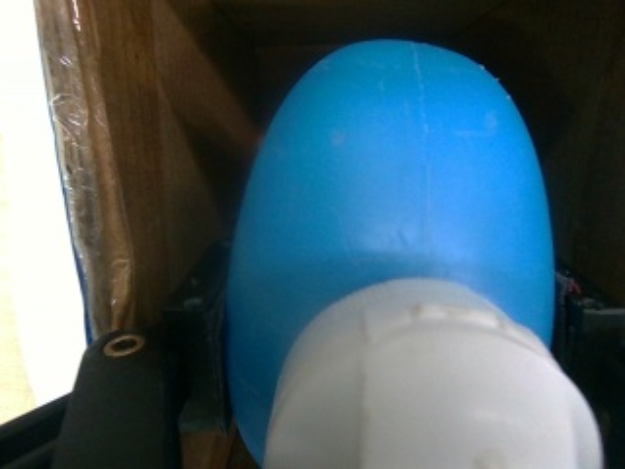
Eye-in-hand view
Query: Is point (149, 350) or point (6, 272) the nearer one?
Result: point (149, 350)
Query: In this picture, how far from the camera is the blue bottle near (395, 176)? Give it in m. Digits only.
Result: 0.071
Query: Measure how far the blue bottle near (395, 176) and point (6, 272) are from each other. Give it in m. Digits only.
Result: 0.273
